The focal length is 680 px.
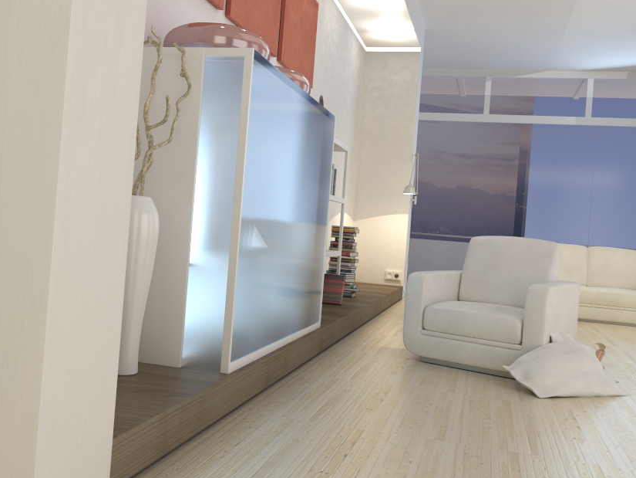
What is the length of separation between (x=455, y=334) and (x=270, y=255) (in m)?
1.56

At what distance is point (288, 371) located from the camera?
3.75m

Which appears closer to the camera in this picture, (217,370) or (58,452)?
(58,452)

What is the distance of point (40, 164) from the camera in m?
1.62

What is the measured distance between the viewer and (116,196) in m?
1.87

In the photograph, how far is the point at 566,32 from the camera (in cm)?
885

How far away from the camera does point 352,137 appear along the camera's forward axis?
335 inches

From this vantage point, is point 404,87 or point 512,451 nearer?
point 512,451

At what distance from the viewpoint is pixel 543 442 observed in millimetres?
2873

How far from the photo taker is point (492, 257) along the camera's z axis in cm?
485

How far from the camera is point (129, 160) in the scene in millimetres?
1925

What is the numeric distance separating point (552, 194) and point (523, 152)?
7918 millimetres

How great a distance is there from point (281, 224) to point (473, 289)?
1.90 m

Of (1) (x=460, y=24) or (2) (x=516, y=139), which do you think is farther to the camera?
(2) (x=516, y=139)

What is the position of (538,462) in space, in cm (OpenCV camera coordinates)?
(82, 83, 259)

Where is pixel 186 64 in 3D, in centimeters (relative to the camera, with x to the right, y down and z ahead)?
(-57, -76, 297)

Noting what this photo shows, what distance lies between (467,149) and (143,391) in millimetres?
15415

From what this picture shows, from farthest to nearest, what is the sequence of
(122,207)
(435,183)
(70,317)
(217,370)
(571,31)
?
(435,183) > (571,31) > (217,370) > (122,207) > (70,317)

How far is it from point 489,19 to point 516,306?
5.08 metres

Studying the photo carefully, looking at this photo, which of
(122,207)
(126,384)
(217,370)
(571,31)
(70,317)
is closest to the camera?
(70,317)

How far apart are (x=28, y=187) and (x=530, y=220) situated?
1014 centimetres

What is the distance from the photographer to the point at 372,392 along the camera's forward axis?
351 cm

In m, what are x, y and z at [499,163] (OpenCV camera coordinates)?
(4.65, -1.93, 17.51)
